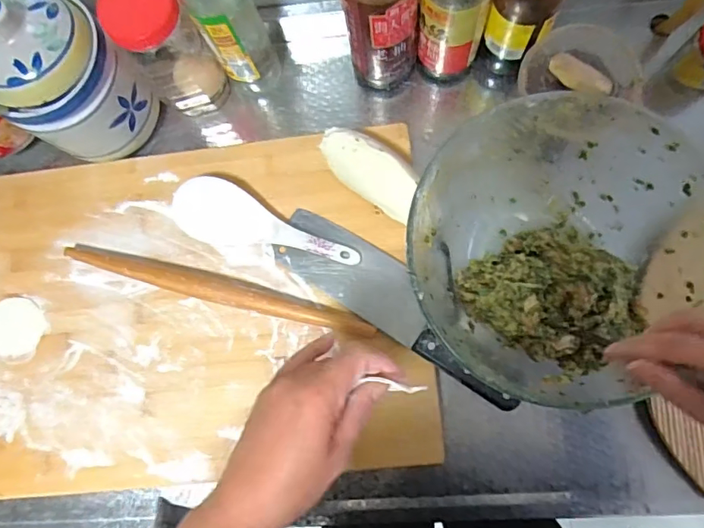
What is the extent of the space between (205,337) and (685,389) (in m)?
0.434

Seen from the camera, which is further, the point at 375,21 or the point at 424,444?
the point at 424,444

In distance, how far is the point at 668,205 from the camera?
1.545ft

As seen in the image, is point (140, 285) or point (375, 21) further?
point (140, 285)

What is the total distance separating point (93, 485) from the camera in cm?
53.9

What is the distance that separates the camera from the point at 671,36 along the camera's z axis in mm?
584

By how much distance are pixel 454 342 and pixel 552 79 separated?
27.6 centimetres

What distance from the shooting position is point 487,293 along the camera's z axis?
51.9 cm

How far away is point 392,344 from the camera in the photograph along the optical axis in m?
0.523

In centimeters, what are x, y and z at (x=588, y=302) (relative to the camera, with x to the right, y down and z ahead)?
(21.1, 3.4, 45.9)

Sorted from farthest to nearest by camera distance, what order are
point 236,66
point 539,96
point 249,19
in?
point 236,66 > point 249,19 > point 539,96

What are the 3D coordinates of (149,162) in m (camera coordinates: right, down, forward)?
(-0.226, -0.113, 0.576)

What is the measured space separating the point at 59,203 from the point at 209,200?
194 millimetres

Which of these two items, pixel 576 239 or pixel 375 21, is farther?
pixel 576 239

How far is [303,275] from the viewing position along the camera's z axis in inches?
21.42

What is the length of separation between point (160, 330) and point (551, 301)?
40.5cm

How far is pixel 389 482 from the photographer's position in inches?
21.04

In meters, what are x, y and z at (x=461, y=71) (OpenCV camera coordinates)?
(0.121, -0.213, 0.570)

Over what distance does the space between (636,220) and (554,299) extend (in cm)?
12.0

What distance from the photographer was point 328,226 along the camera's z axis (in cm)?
55.1

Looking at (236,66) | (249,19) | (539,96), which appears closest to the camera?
(539,96)

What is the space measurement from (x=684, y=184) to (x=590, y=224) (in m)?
0.100

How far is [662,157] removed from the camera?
17.86 inches
